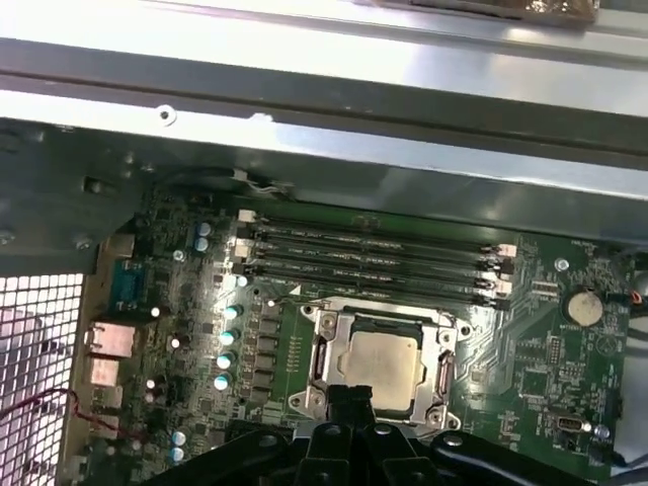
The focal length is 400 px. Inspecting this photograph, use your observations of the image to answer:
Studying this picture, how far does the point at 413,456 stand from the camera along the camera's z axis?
0.097 m

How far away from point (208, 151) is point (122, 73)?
0.231 feet

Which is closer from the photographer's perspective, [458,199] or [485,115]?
[485,115]

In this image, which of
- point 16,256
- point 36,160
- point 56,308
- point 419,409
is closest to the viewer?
point 36,160

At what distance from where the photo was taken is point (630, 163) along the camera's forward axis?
0.091 m

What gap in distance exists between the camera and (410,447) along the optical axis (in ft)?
0.338

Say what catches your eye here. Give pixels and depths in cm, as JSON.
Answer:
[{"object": "cpu cover", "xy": [322, 356], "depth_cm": 23.5}]

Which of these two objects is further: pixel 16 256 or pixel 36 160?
pixel 16 256

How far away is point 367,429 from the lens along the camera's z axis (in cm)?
11.6

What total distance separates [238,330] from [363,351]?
75mm

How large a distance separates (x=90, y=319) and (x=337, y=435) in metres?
0.166

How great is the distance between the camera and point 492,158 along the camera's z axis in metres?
0.092

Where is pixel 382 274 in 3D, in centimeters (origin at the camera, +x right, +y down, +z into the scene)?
(3.6, 1.6, 23.8)

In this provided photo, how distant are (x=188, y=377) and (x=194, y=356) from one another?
0.042 feet

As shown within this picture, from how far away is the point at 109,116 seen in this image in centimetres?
9.4

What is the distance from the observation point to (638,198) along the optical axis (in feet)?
0.303

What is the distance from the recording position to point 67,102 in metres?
0.095

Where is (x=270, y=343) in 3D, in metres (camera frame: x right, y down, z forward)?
(-0.029, 0.056, 0.234)
